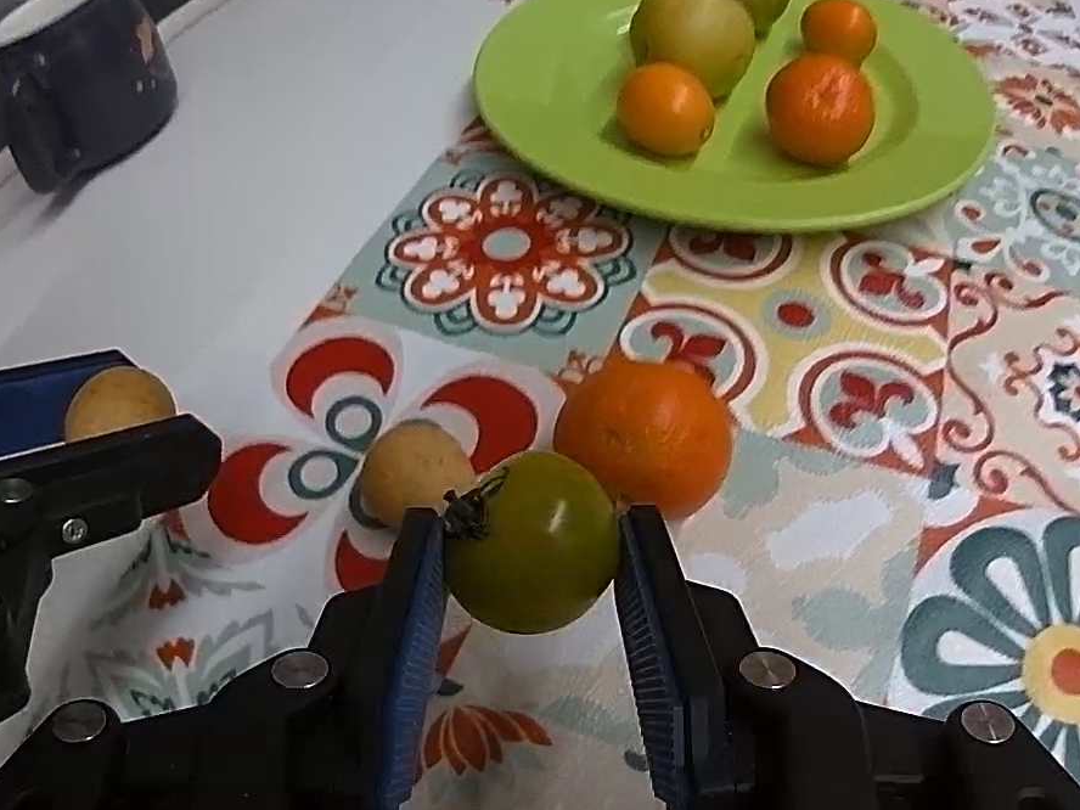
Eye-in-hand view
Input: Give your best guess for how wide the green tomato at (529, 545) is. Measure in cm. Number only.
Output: 2.8
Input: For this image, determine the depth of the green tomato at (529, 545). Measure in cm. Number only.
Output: 10.3
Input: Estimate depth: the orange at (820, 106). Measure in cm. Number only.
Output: 23.8
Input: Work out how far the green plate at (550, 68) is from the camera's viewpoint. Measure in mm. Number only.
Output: 311
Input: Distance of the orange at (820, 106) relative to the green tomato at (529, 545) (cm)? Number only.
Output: 19.9
